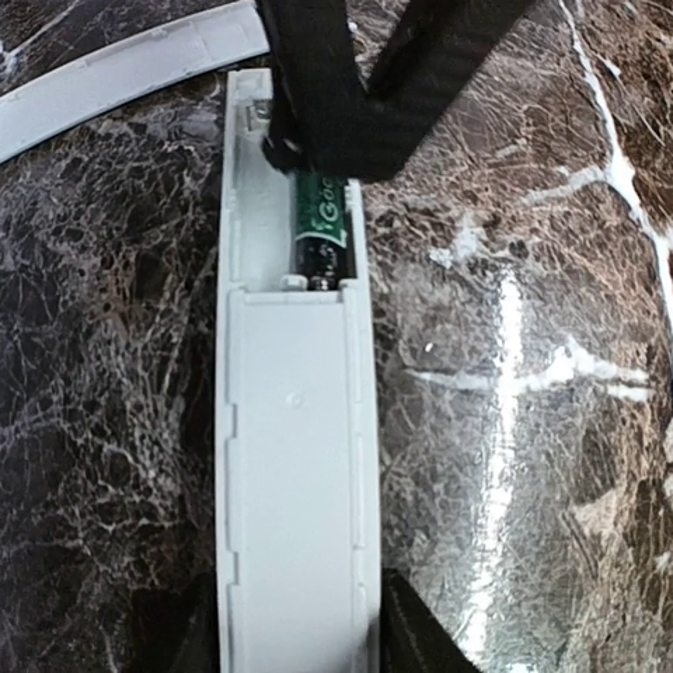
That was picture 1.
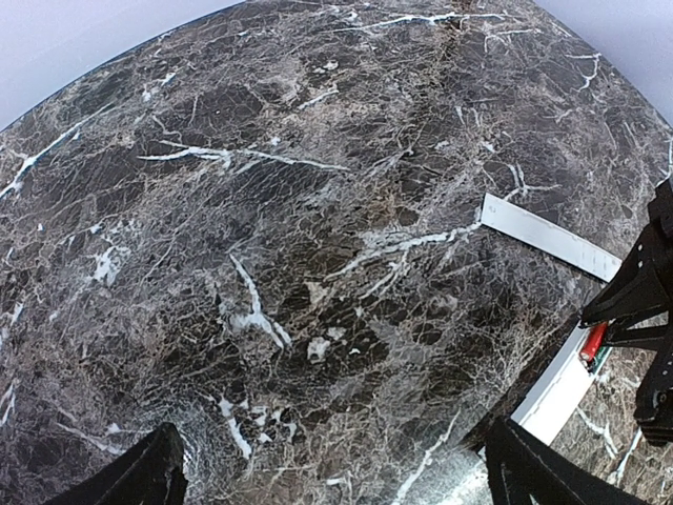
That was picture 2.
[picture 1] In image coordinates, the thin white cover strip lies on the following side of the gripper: left.
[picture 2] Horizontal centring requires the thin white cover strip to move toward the left.
